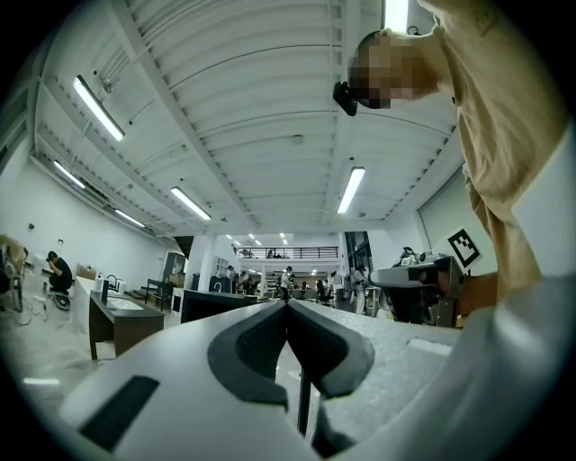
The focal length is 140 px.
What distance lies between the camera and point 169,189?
8.325ft

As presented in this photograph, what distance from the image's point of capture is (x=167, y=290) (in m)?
3.414

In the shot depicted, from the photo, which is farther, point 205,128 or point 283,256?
point 283,256

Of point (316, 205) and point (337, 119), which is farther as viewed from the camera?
point (316, 205)

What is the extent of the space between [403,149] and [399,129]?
412mm

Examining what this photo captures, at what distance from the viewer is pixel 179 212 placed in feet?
10.784

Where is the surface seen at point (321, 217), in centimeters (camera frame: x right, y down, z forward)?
(94.5, -38.9, 373.5)

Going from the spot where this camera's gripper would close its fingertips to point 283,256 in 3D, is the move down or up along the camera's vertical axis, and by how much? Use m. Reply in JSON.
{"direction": "down", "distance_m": 0.878}

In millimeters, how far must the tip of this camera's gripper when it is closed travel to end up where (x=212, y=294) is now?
653

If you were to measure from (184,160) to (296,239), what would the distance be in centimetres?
407.5

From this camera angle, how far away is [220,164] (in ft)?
6.778

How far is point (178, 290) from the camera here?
3.119 meters

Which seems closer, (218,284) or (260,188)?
(260,188)

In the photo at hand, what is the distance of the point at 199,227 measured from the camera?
4058 mm

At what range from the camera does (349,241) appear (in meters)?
4.894

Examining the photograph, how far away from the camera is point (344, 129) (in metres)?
1.386

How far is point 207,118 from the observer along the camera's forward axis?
131.3cm

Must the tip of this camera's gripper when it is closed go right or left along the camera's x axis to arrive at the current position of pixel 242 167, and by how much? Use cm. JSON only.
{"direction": "left", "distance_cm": 80.2}

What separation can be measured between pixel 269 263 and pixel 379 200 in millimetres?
4032

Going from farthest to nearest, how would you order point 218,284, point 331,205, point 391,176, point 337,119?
point 218,284 > point 331,205 > point 391,176 > point 337,119

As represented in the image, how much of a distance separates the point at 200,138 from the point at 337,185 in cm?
252.5

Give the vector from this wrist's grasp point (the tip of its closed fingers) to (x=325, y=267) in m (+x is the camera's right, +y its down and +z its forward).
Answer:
(1.434, 1.369, 4.944)

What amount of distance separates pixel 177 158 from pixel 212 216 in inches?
82.49

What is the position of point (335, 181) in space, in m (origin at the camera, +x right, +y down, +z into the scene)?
(0.875, -0.928, 2.360)

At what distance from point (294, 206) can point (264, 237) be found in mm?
2015

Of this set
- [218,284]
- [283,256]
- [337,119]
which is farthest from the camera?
[283,256]

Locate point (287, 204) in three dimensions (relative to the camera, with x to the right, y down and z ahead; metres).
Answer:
(-0.014, -0.636, 3.218)
